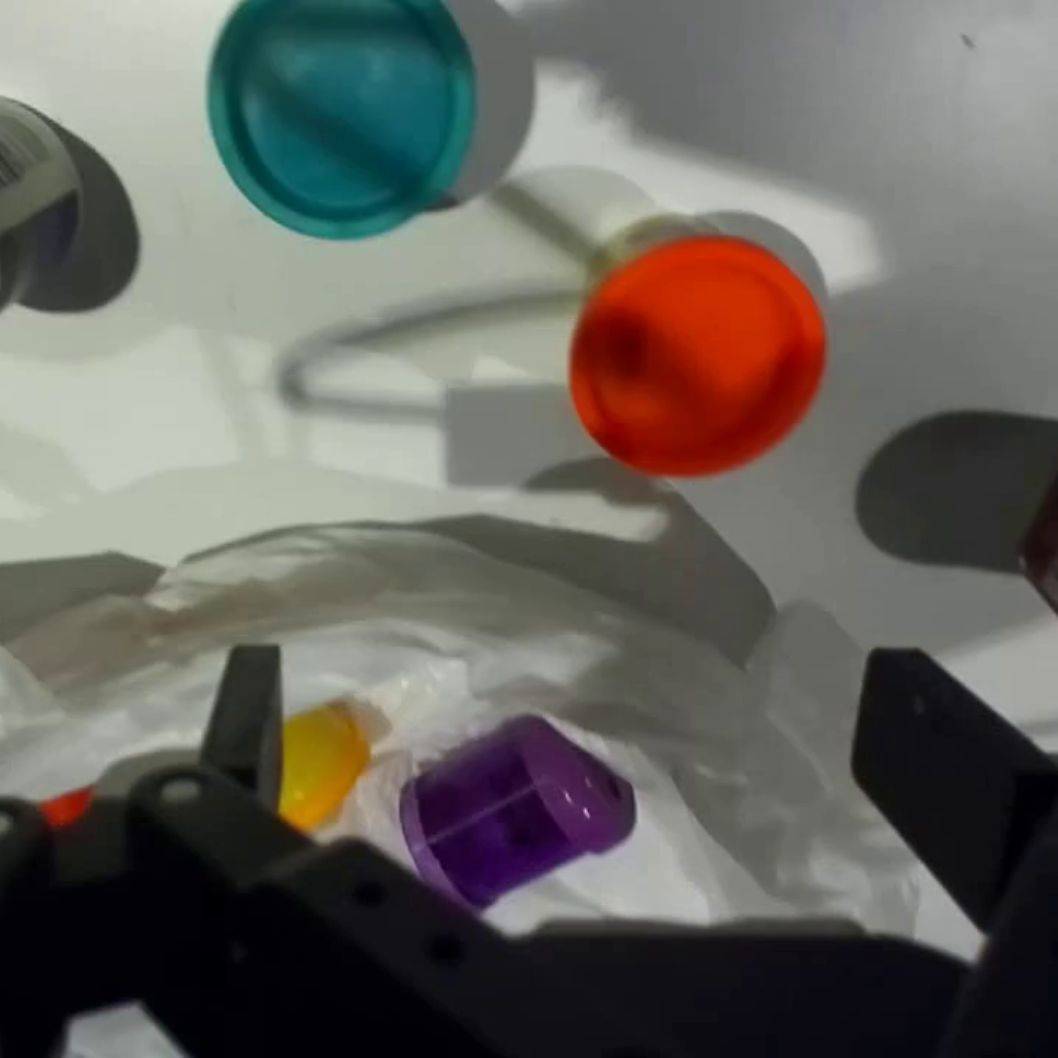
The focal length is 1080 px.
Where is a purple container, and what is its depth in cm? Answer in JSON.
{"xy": [519, 805], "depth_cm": 31.1}
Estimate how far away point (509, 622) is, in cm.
25.4
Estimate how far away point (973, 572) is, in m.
0.297
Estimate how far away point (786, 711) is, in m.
0.230
